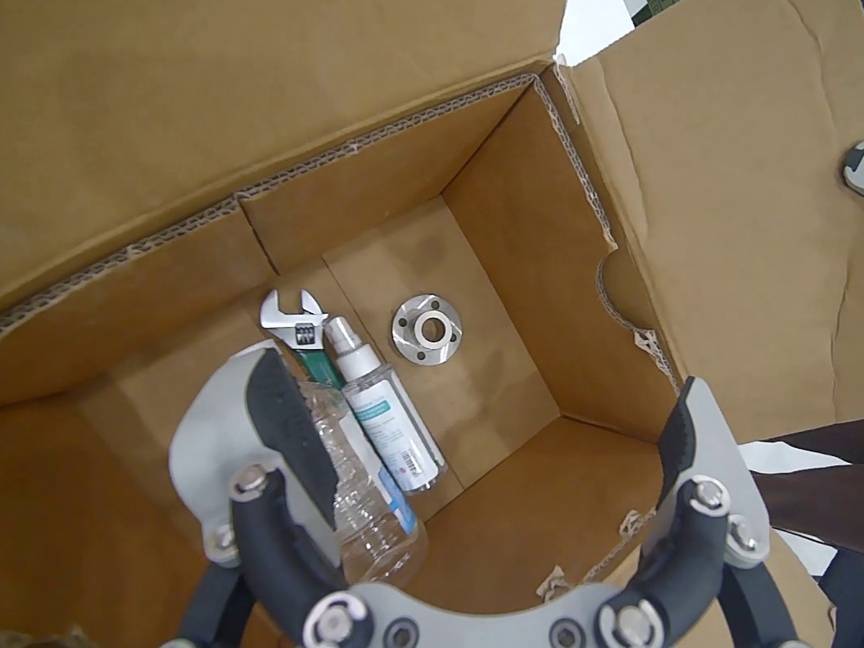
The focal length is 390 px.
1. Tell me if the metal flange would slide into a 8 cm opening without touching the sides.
Yes
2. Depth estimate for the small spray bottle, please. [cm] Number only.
26.6
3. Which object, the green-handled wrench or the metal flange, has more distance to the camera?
metal flange
